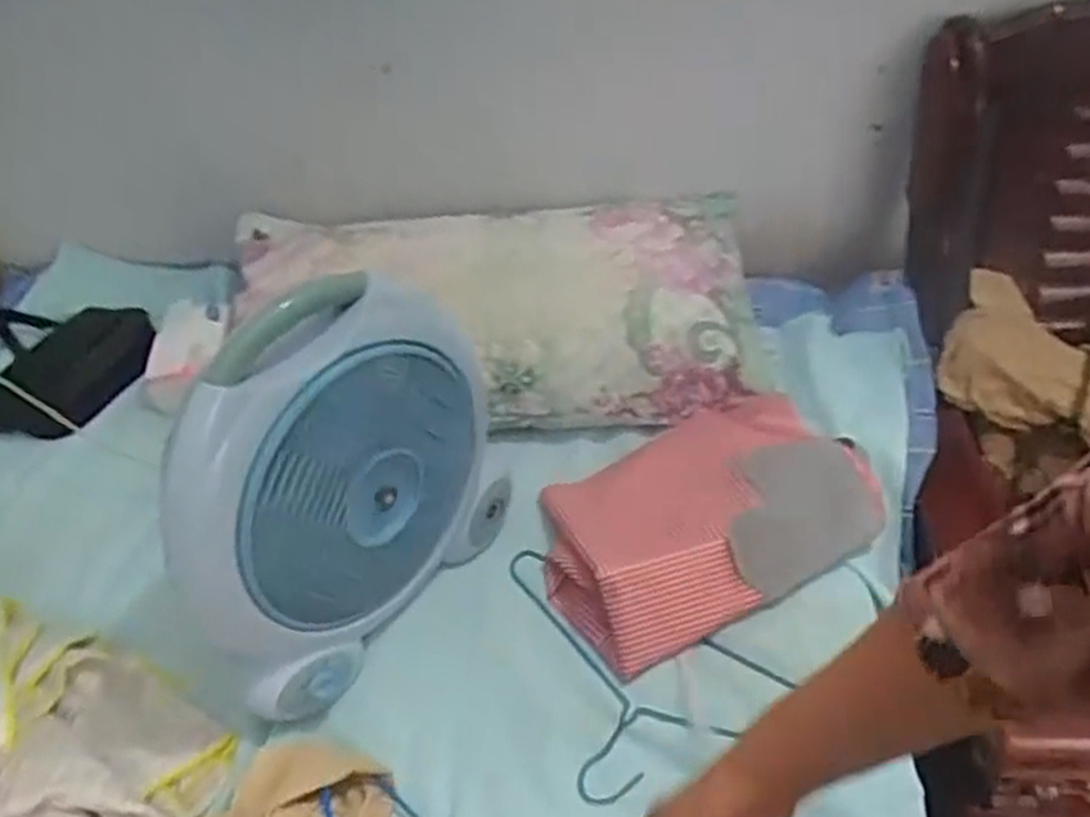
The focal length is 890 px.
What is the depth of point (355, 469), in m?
0.752
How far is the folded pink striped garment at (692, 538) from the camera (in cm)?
94.7
